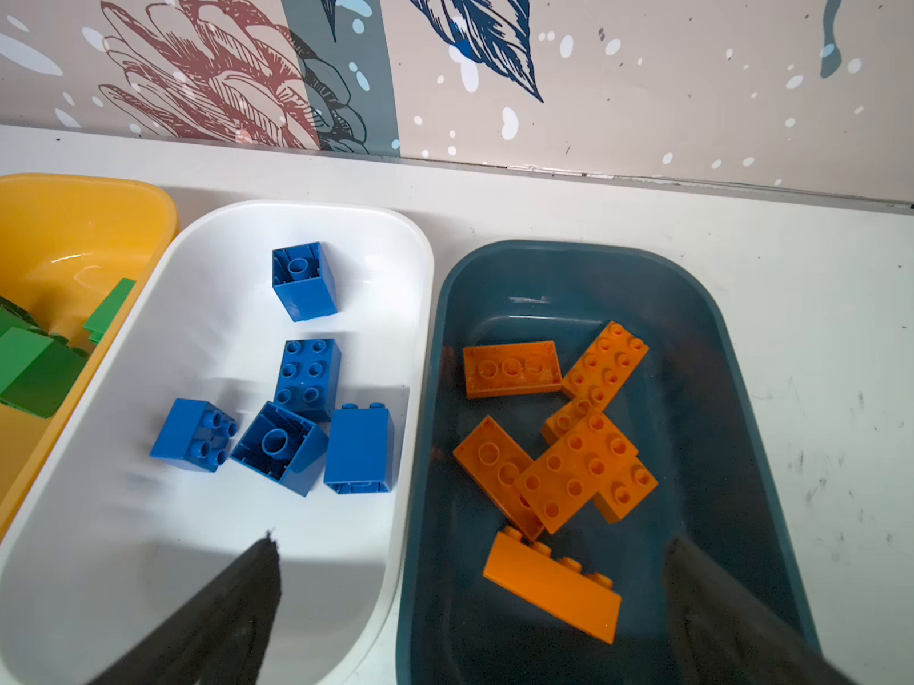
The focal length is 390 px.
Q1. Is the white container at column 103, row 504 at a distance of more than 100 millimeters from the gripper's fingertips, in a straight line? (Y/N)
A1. Y

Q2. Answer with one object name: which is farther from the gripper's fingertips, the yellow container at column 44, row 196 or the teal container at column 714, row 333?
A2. The yellow container

